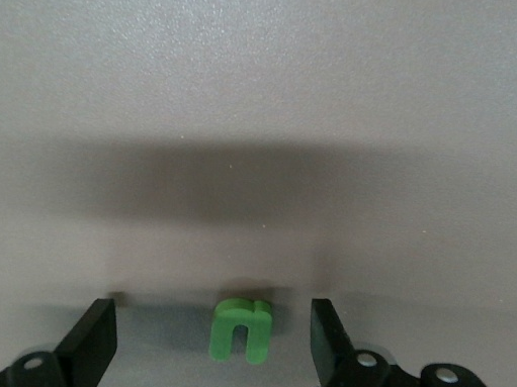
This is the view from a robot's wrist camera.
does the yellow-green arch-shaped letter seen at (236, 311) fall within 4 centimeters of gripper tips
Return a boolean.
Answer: True
